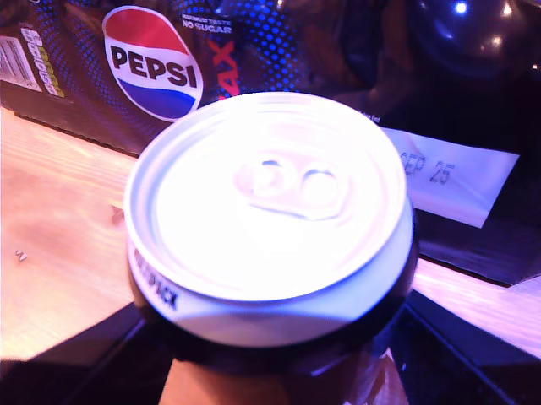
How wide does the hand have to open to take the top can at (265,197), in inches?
Around 2.4 in across.
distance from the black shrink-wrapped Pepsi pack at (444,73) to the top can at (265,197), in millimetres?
I get 81 mm.
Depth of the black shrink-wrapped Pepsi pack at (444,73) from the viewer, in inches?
Approximately 5.0 in.
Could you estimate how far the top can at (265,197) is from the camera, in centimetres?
Maybe 8.6 cm.
